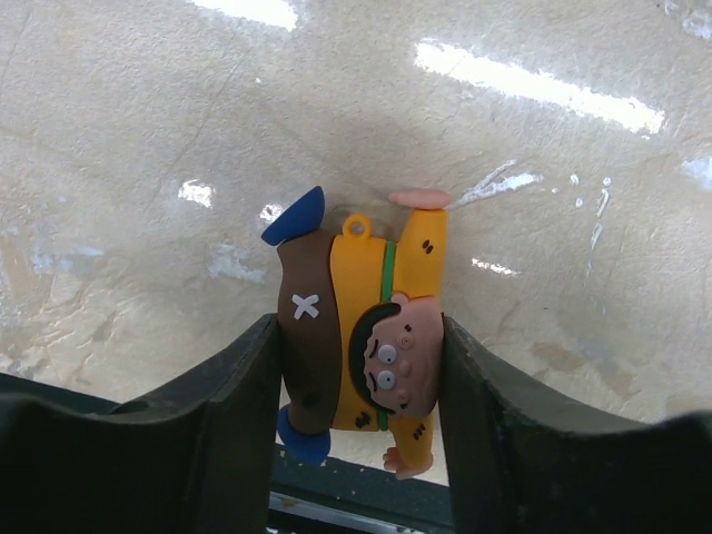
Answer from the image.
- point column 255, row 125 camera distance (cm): 14
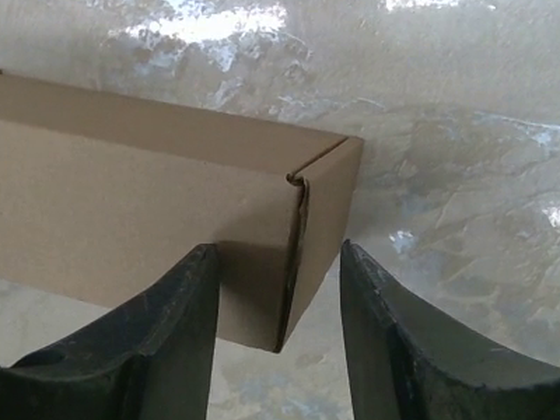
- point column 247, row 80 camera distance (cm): 23
